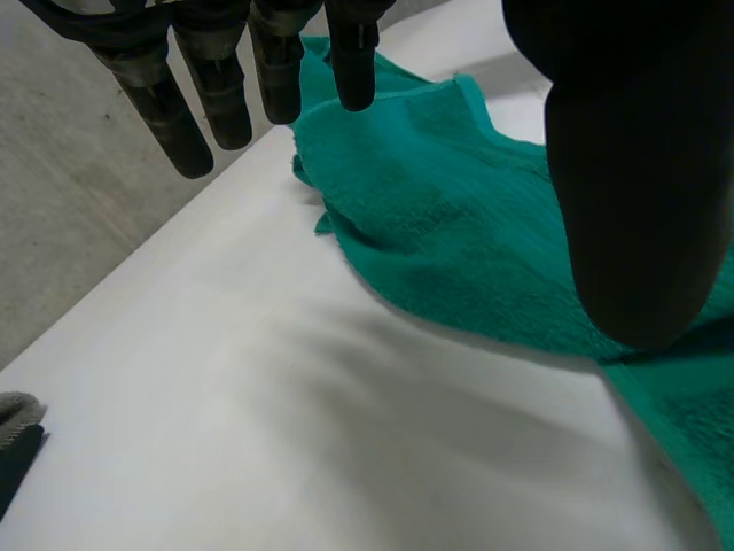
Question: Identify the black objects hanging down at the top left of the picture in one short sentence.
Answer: They are the fingers of a robotic hand.

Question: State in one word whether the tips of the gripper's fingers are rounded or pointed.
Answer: Rounded

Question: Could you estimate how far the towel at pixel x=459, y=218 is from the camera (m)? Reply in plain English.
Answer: 0.23 m or so.

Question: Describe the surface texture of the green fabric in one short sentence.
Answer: It has a fuzzy, looped terry texture.

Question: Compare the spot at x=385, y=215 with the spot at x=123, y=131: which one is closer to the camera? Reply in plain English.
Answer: It's the spot at x=385, y=215.

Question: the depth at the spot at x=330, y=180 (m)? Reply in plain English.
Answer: 0.28 m.

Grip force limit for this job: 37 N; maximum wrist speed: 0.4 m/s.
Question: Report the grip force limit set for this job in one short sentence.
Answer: The grip force limit is 37 N.

